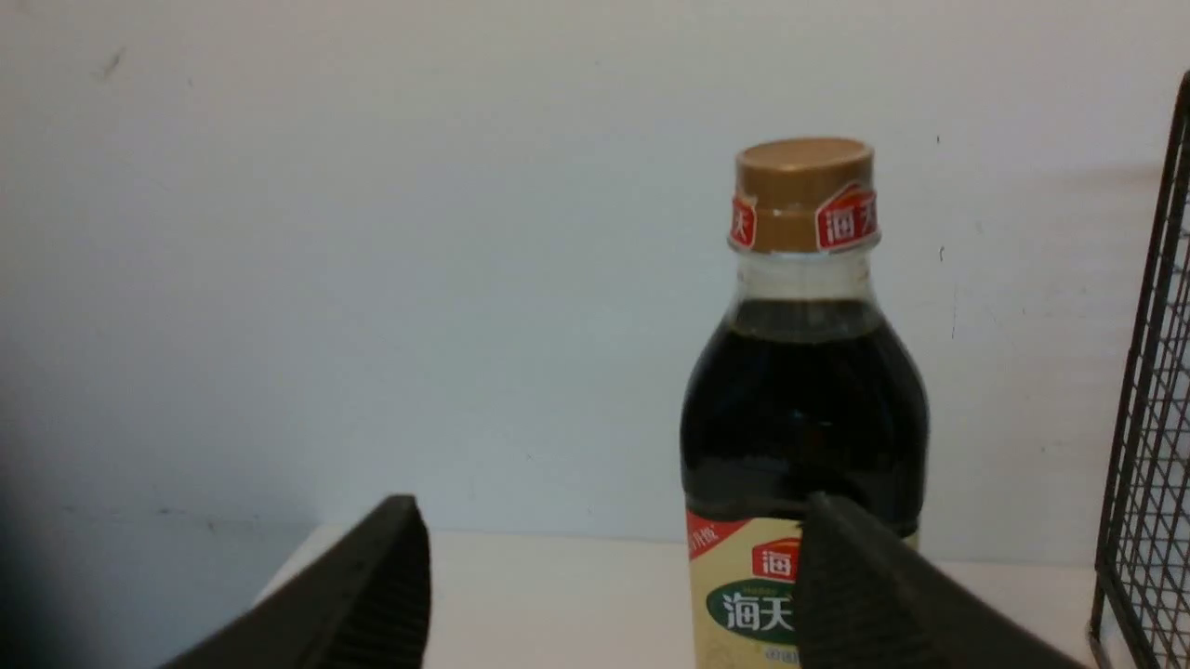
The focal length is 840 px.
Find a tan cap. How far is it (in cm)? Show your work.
Location: (803, 203)
Opposite edges: (735, 196), (874, 194)
Size in pixels = √((874 - 735)² + (196 - 194)²) = 139 px
True size ≈ 3.2 cm
Distance = focal length · true size / size in pixels = 840 · 3.2 / 139 = 19.3 cm
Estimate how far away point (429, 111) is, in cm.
38.6
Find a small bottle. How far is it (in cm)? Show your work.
Location: (803, 410)
Opposite edges: (684, 403), (926, 403)
Size in pixels = 926 - 684 = 242 px
True size ≈ 6.2 cm
Distance = focal length · true size / size in pixels = 840 · 6.2 / 242 = 21.5 cm
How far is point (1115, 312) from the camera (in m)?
0.357
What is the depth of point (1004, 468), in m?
0.399
